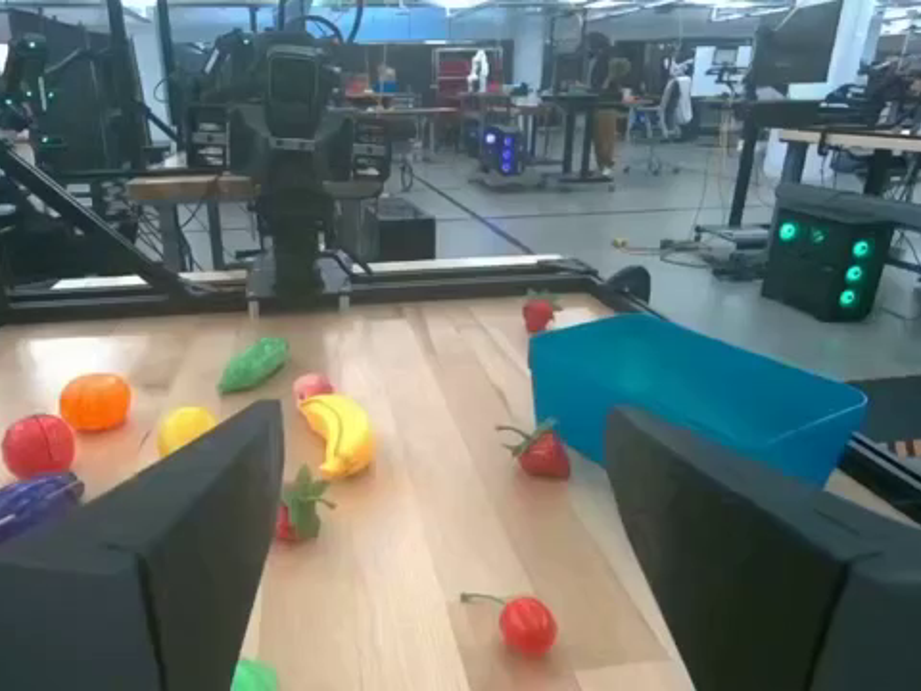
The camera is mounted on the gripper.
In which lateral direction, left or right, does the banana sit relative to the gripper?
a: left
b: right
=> a
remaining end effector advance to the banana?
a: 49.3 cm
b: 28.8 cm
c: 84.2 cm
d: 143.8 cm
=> b
